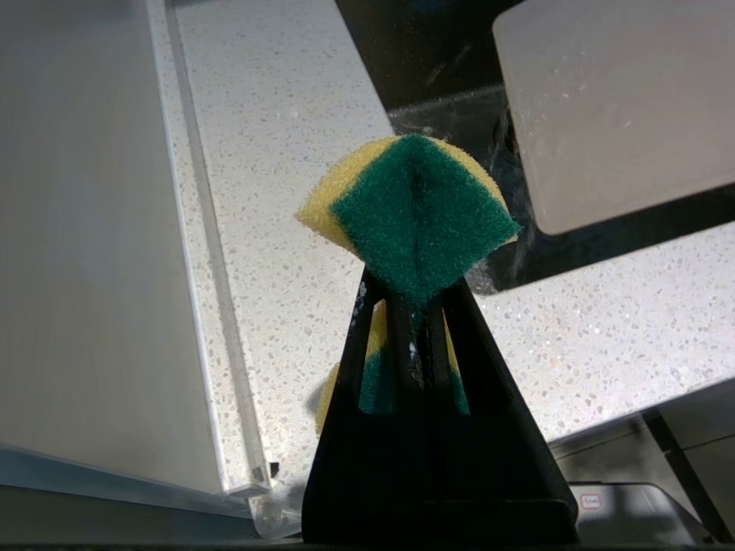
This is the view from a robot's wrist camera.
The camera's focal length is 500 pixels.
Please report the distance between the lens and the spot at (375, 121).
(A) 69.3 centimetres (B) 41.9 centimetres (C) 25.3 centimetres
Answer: (B)
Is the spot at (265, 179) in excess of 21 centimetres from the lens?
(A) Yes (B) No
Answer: (A)
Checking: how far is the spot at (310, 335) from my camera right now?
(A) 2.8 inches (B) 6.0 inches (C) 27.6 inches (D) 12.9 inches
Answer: (D)
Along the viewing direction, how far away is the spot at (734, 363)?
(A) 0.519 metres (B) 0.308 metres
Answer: (B)
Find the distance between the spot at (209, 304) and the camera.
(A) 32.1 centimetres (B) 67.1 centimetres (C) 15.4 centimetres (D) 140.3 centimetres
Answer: (A)
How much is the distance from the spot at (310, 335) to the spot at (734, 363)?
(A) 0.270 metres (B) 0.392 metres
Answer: (A)
